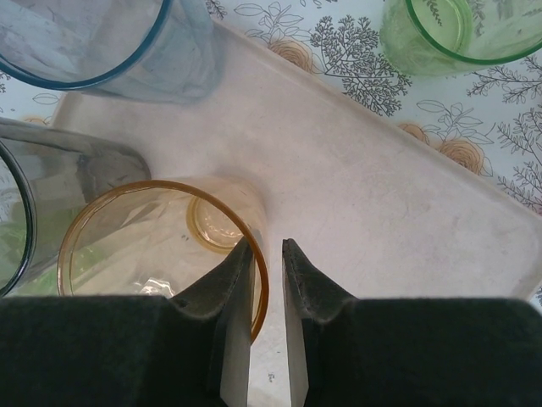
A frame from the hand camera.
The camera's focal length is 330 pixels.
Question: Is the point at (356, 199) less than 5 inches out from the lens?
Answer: Nope

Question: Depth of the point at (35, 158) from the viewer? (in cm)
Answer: Looks like 13.6 centimetres.

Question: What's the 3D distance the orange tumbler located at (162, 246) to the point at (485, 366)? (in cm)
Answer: Estimated: 17.9 centimetres.

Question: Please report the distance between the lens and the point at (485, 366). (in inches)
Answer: It's roughly 1.2 inches from the lens.

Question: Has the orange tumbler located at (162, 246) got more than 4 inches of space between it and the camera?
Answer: Yep

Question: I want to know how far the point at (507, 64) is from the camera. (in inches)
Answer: Depth: 9.3 inches.

